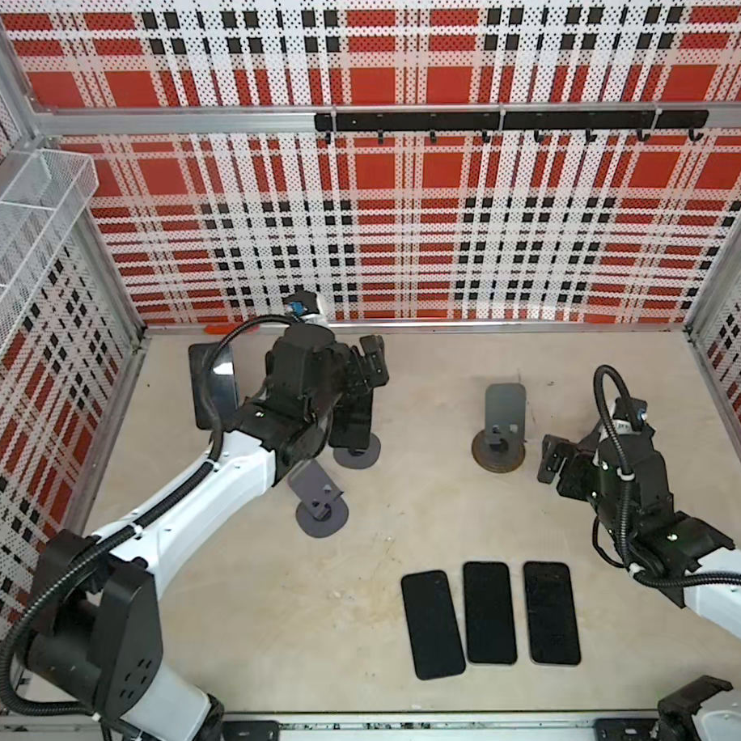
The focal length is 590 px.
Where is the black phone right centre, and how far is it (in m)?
(488, 587), 0.877 m
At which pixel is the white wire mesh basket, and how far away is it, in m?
(50, 191), 0.912 m
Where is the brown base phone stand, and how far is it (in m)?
(501, 446), 1.030 m
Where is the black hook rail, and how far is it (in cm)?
(432, 121), 89.7 cm
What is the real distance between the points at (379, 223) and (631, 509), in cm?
70.5
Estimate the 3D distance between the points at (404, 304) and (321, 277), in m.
0.191
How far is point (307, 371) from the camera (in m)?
0.637
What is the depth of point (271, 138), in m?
0.957
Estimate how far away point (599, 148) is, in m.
0.978
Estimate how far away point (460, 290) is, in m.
1.238
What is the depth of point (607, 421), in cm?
61.3
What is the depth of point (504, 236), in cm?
112.7
